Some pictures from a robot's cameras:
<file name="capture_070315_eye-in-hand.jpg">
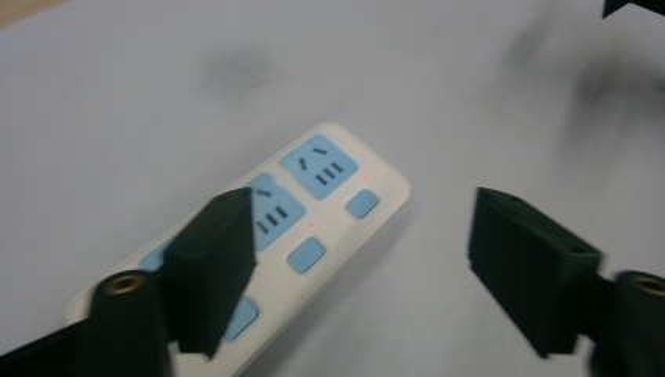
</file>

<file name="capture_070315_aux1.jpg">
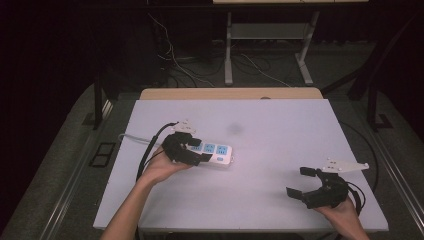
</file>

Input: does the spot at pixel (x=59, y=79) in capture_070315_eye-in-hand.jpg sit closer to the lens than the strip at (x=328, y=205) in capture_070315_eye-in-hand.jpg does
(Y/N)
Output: N
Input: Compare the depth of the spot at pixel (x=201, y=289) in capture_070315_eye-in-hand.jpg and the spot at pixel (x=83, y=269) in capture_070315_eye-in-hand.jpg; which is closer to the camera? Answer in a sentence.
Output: Of the spot at pixel (x=201, y=289) in capture_070315_eye-in-hand.jpg and the spot at pixel (x=83, y=269) in capture_070315_eye-in-hand.jpg, the camera is closer to the spot at pixel (x=201, y=289) in capture_070315_eye-in-hand.jpg.
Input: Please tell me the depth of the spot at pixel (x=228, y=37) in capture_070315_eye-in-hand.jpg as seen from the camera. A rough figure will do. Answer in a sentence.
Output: The spot at pixel (x=228, y=37) in capture_070315_eye-in-hand.jpg lies at roughly 28cm from the camera.
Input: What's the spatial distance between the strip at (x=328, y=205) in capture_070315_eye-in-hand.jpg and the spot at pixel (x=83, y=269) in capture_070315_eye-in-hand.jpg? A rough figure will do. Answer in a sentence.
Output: A straight line from the strip at (x=328, y=205) in capture_070315_eye-in-hand.jpg to the spot at pixel (x=83, y=269) in capture_070315_eye-in-hand.jpg would be 13cm long.
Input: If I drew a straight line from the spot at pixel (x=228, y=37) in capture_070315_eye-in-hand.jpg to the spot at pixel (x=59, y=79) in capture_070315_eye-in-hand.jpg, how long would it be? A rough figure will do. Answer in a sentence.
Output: Taking depth into account, the spot at pixel (x=228, y=37) in capture_070315_eye-in-hand.jpg and the spot at pixel (x=59, y=79) in capture_070315_eye-in-hand.jpg are 12cm apart.
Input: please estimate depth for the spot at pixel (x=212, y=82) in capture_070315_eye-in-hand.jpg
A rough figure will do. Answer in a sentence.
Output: The depth of the spot at pixel (x=212, y=82) in capture_070315_eye-in-hand.jpg is 26cm.
